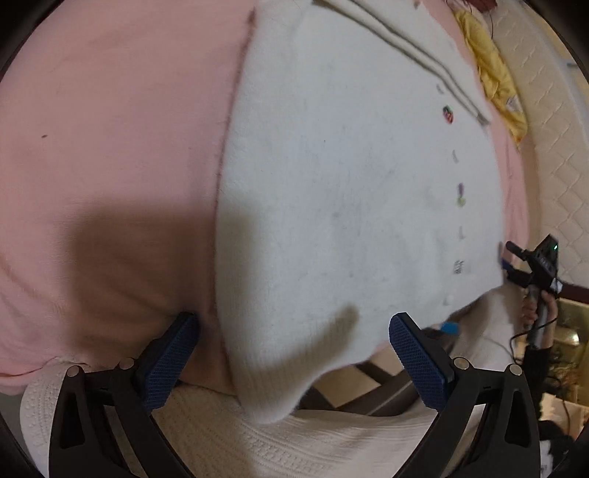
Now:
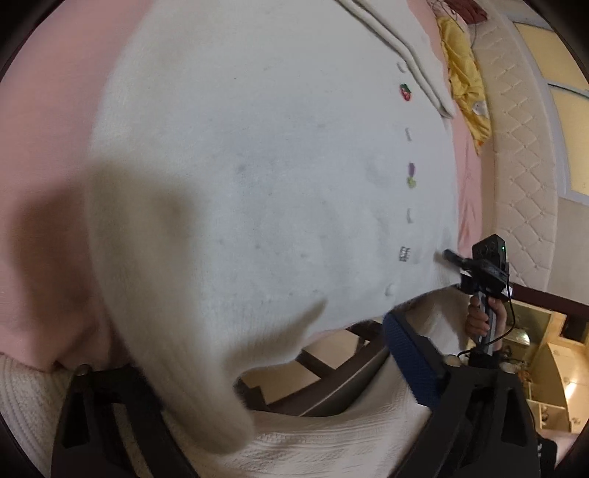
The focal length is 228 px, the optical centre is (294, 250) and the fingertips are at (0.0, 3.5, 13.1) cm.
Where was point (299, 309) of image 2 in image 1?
[380, 320]
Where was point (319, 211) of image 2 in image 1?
[394, 243]
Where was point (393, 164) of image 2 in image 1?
[446, 188]
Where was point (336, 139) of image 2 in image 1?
[402, 180]
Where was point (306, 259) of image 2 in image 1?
[386, 281]
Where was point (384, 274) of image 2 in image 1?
[442, 287]
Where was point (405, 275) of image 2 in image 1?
[460, 285]
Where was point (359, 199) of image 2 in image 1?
[422, 226]
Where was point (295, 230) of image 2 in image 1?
[377, 260]
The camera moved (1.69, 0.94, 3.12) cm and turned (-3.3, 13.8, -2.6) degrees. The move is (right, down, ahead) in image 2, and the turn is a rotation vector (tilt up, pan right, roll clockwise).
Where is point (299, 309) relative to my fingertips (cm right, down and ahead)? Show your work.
Match in image 1: (380, 320)
Lens distortion: too large to triangulate
Estimated depth ≈ 12.1 cm
Right of the camera = (x − centre x) × depth ÷ focal length = (299 − 294) × 12.1 ÷ 228 = 0.3 cm
Down from the camera = (y − centre y) × depth ÷ focal length = (309 − 250) × 12.1 ÷ 228 = 3.1 cm
Offset = (right, down, depth) − fingertips = (0.3, 3.1, 12.1) − (0.0, 3.5, 13.1) = (0.3, -0.4, -1.0) cm
Would closing now pinch that exact spot? yes
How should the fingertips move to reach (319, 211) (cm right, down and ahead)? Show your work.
Match in image 1: (394, 243)
Lens distortion: small
Without the rotation = (394, 243) rotated by (3.3, -13.8, 2.6) degrees = (334, 234)
Shift in y = 234 − 211 = 23 px
Pixels from centre = 234 − 250 = -16 px
Depth = (focal length × move down − pixels from centre × move ahead) ÷ shift = (228 × 0.94 − (-16) × 3.12) ÷ 23 = (214.32 − (-49.92)) ÷ 23 = 264.24 ÷ 23 = 11.5 cm
Right of the camera = (x − centre x) × depth ÷ focal length = (319 − 294) × 11.5 ÷ 228 = 1.3 cm
Down from the camera = (y − centre y) × depth ÷ focal length = (211 − 250) × 11.5 ÷ 228 = -2.0 cm
Offset = (right, down, depth) − fingertips = (1.3, -2.0, 11.5) − (0.0, 3.5, 13.1) = (1.3, -5.5, -1.6) cm
Would closing now pinch that exact spot? no
